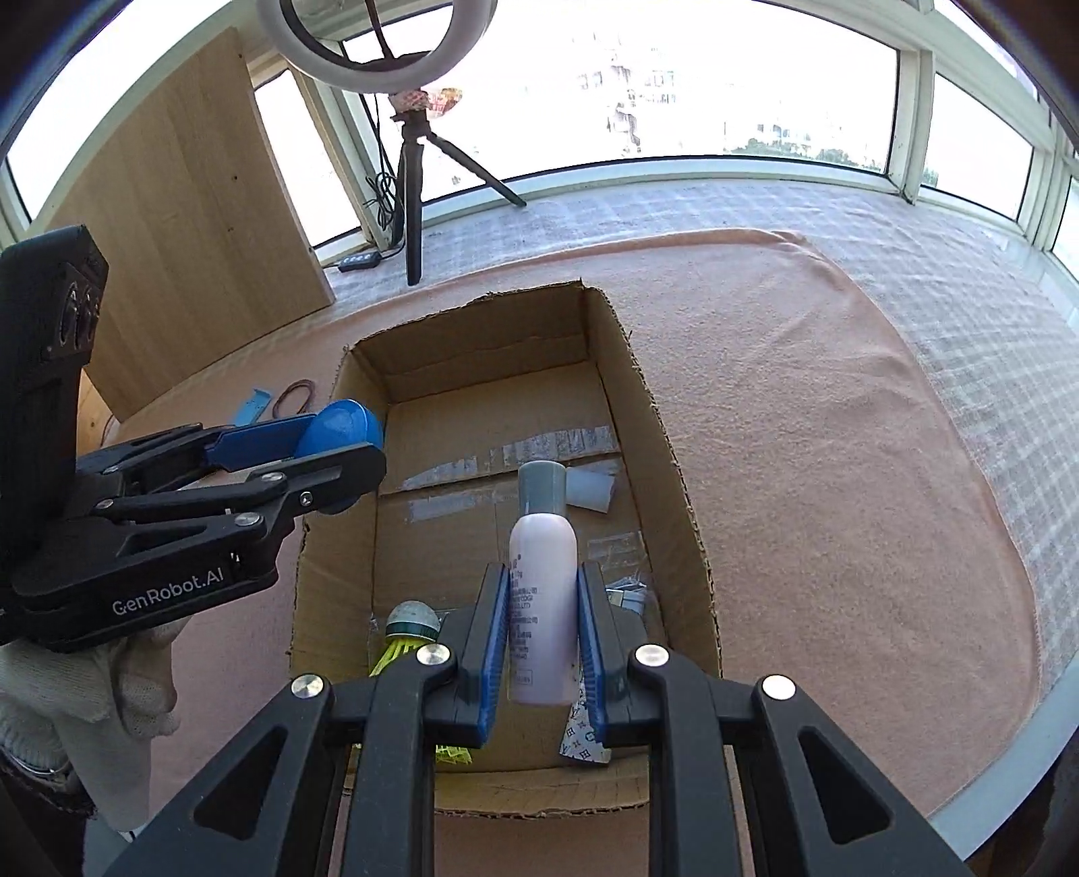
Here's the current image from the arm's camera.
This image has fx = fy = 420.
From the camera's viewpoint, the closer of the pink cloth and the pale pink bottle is the pale pink bottle.
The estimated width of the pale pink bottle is 2 centimetres.
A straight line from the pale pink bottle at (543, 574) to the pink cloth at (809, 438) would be 21 centimetres long.
